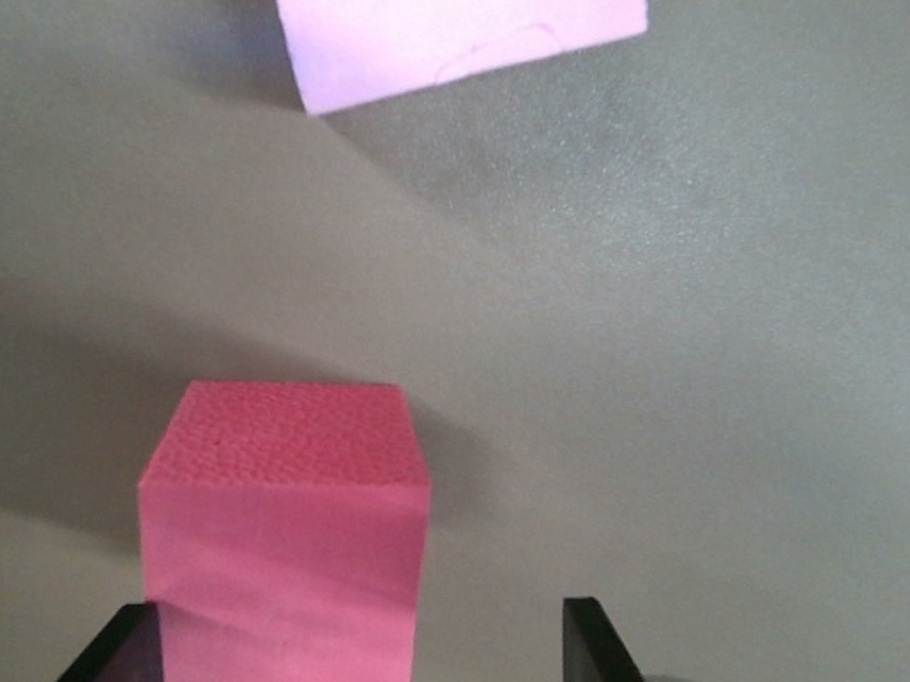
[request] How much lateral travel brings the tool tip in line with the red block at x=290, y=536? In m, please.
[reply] Looks like 0.014 m left.
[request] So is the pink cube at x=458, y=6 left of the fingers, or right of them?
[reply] Right, no doubt.
